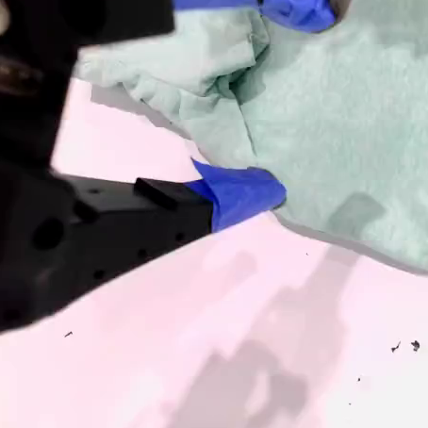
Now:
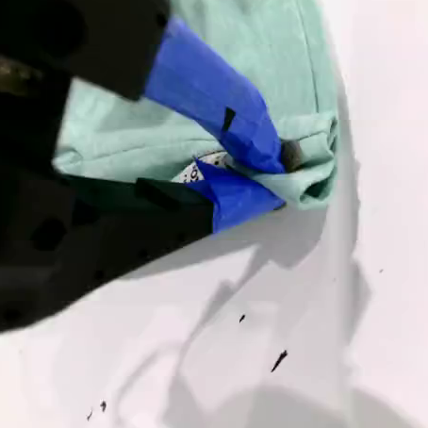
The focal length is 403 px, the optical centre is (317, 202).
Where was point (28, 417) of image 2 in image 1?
[264, 343]
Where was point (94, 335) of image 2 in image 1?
[376, 294]
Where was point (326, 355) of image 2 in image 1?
out of view
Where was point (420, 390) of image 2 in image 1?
out of view
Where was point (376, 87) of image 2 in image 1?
out of view
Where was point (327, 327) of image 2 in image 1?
out of view
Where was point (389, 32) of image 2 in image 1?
out of view
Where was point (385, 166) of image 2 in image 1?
out of view
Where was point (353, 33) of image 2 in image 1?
out of view
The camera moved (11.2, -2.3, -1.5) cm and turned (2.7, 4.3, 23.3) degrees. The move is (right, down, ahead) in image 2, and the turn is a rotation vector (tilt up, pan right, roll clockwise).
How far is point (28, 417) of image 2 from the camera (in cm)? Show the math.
Match in image 1: (264, 343)
Lens distortion: too large to triangulate
Depth ≈ 16.9 cm
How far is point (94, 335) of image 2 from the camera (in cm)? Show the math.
Match in image 1: (376, 294)
Lens distortion: too large to triangulate
Depth ≈ 16.2 cm
